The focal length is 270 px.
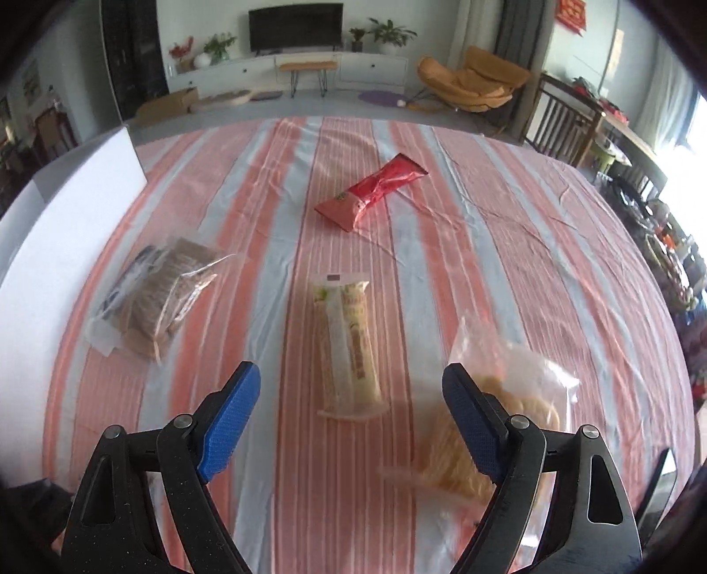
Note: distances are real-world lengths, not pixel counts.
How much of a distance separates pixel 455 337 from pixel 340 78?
2.604 metres

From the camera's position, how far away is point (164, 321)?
155 millimetres

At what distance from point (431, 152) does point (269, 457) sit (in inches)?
15.78

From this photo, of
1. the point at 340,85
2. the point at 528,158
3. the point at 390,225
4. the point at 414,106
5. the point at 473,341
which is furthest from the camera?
the point at 340,85

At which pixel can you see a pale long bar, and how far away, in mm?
(351, 345), 163 mm

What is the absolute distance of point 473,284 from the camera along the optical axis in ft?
0.703

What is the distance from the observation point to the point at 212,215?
247 mm

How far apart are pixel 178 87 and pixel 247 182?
2.895 m

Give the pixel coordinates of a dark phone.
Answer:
(663, 473)

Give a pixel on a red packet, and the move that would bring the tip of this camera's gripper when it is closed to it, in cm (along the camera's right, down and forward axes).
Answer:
(376, 190), offset (2.3, -13.1, 11.1)

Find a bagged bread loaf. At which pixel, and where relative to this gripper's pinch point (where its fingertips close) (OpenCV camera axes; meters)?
(535, 412), offset (0.097, 0.027, -0.021)

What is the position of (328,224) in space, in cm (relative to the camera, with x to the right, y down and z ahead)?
(-1.9, -6.2, 24.4)

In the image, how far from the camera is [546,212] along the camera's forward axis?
29.2 centimetres

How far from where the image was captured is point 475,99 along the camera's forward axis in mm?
1225

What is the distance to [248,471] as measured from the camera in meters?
0.129

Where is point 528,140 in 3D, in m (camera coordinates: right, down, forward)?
(1.448, -1.233, 1.606)

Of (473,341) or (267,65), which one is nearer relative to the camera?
(473,341)

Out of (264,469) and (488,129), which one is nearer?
(264,469)

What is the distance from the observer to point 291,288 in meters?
0.203

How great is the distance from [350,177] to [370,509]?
307 mm

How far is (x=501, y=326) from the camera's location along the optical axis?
0.193 metres
